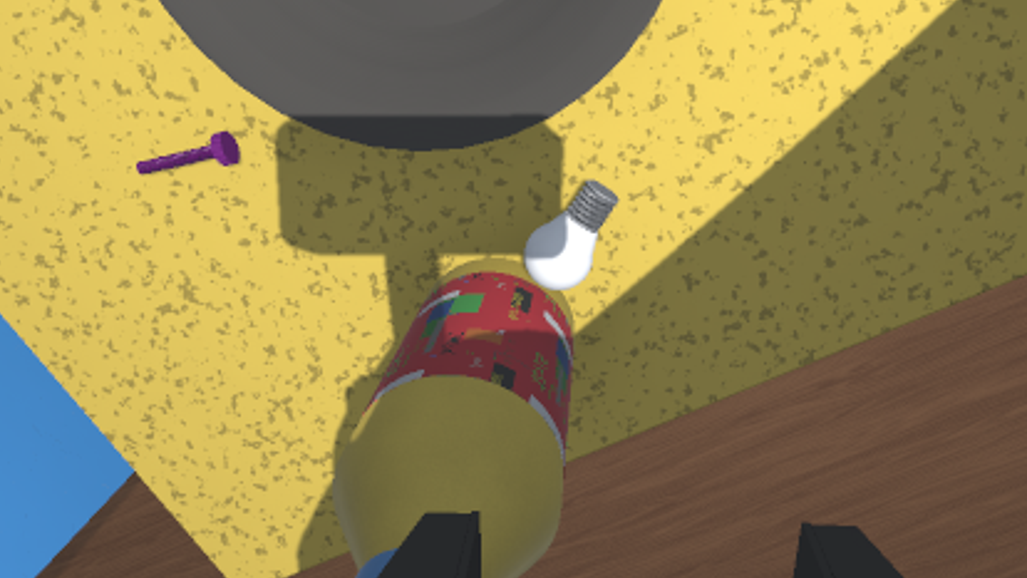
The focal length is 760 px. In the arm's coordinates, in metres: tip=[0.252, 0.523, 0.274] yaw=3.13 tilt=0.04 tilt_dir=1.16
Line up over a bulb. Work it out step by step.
Bulb: at (569, 239)
Spot straight below the gripper: (617, 212)
Error right in the image ≈ -0.017 m
Error up in the image ≈ -0.004 m
Image right, in the arm's axes = (cos(yaw), sin(yaw)) = (cos(3.13), sin(3.13)) = (-1.000, 0.012)
Image up, in the arm's axes = (-sin(yaw), cos(yaw)) = (-0.012, -1.000)
Move = error right * image right + error up * image up = -0.017 * (-1.000, 0.012) + (-0.004) * (-0.012, -1.000) = (0.017, 0.004) m
New position = tip + move = (0.252, 0.523) + (0.017, 0.004) = (0.269, 0.527) m
Distance to move = sqrt(0.017^2 + 0.004^2) = 0.017 m
Lined up already (within 0.02 m)? 0.017 < 0.02, so yes
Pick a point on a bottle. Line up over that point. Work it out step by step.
Bottle: at (465, 427)
Spot straight below the gripper: (617, 212)
Error right in the image ≈ -0.039 m
Error up in the image ≈ -0.023 m
Image right, in the arm's axes = (cos(yaw), sin(yaw)) = (cos(3.13), sin(3.13)) = (-1.000, 0.012)
Image up, in the arm's axes = (-sin(yaw), cos(yaw)) = (-0.012, -1.000)
Move = error right * image right + error up * image up = -0.039 * (-1.000, 0.012) + (-0.023) * (-0.012, -1.000) = (0.039, 0.023) m
New position = tip + move = (0.252, 0.523) + (0.039, 0.023) = (0.291, 0.546) m
Distance to move = sqrt(0.039^2 + 0.023^2) = 0.045 m
Lined up already (within 0.02 m)? 0.045 >= 0.02, so no
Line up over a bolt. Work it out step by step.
Bolt: at (217, 147)
Spot straight below the gripper: (617, 212)
Error right in the image ≈ -0.141 m
Error up in the image ≈ 0.022 m
Image right, in the arm's axes = (cos(yaw), sin(yaw)) = (cos(3.13), sin(3.13)) = (-1.000, 0.012)
Image up, in the arm's axes = (-sin(yaw), cos(yaw)) = (-0.012, -1.000)
Move = error right * image right + error up * image up = -0.141 * (-1.000, 0.012) + 0.022 * (-0.012, -1.000) = (0.141, -0.024) m
New position = tip + move = (0.252, 0.523) + (0.141, -0.024) = (0.393, 0.499) m
Distance to move = sqrt(0.141^2 + (-0.024)^2) = 0.143 m
Lined up already (within 0.02 m)? 0.143 >= 0.02, so no
